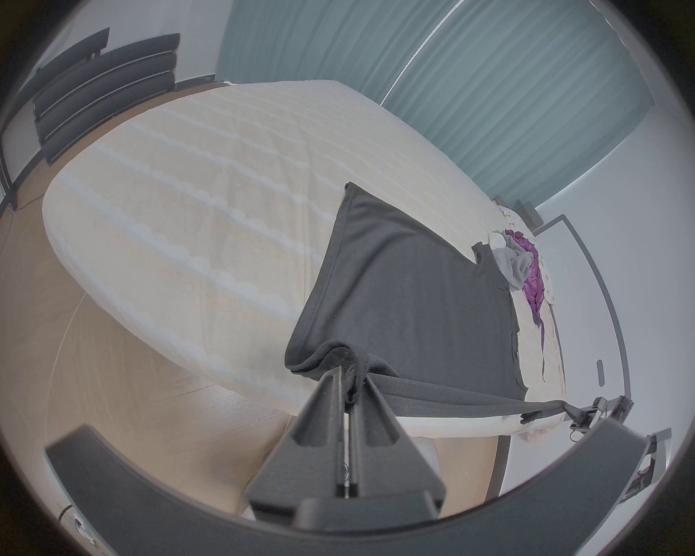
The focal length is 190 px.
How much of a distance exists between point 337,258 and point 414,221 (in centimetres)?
22.0

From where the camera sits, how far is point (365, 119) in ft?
1.989

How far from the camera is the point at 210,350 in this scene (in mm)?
139

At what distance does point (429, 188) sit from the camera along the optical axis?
0.532 m

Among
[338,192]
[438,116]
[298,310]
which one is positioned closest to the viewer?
[298,310]

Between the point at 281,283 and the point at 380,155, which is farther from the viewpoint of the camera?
the point at 380,155

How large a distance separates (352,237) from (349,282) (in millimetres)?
75

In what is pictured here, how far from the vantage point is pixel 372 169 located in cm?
40.5

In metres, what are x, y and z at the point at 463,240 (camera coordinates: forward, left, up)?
(0.481, -0.331, 0.108)

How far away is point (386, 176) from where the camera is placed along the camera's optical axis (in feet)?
1.380

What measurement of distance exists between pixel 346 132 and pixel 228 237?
473 millimetres

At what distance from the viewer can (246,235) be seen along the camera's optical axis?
0.196m

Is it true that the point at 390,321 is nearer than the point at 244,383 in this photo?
No

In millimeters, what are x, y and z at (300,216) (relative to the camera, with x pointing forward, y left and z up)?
(244, 62, 83)

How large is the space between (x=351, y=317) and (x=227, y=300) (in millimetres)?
132

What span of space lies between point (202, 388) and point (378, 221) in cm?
60.7

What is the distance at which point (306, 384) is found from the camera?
0.549 ft

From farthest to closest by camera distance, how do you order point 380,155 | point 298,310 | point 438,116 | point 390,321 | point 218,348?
point 438,116
point 380,155
point 390,321
point 298,310
point 218,348

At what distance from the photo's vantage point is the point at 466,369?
268 millimetres

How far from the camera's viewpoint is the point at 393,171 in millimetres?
455

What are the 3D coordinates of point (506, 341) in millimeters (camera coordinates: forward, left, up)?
(377, -407, -163)

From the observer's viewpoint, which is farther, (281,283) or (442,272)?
(442,272)

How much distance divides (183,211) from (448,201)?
0.695 m
